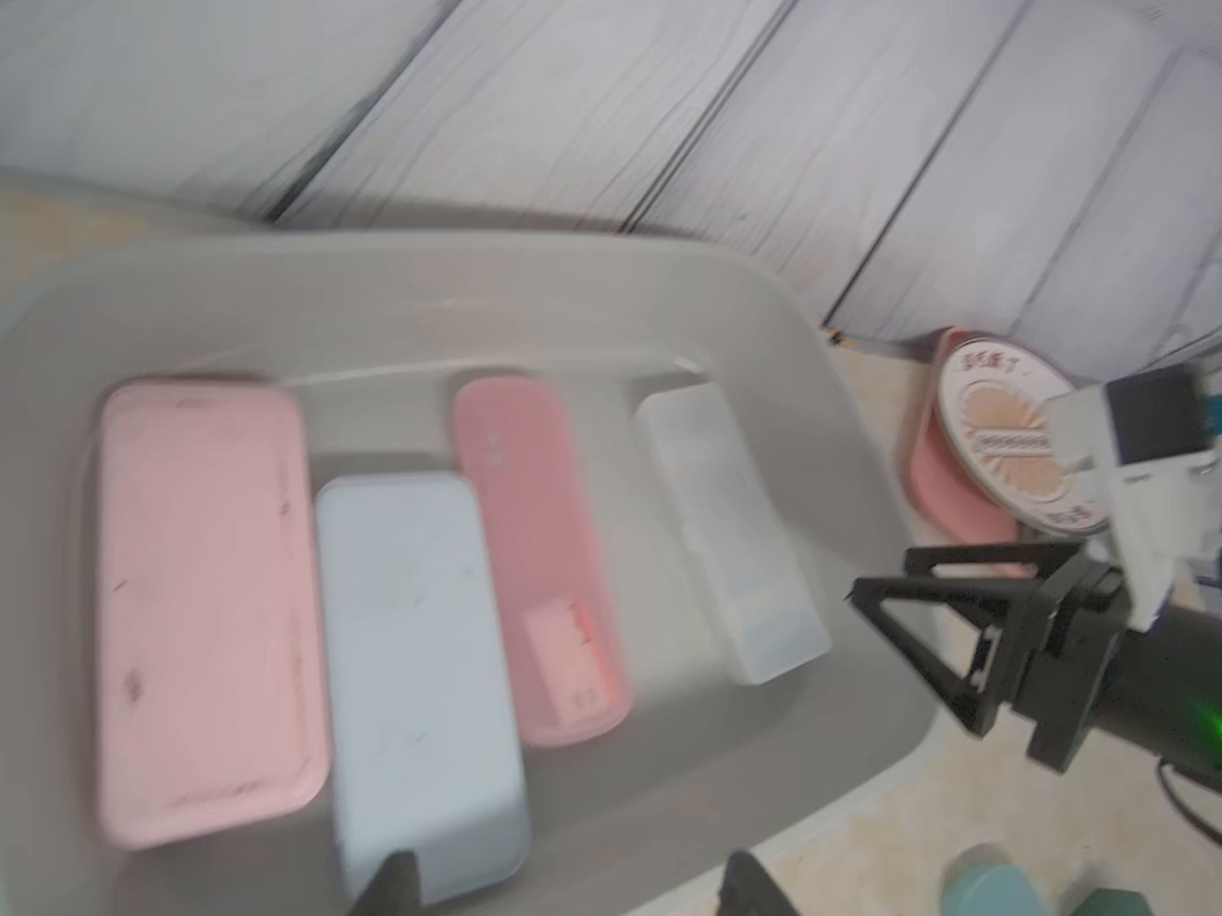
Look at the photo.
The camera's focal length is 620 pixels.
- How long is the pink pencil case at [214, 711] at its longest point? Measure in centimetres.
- Approx. 20.6 cm.
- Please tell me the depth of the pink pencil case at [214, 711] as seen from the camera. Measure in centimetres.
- Approx. 27.3 cm.
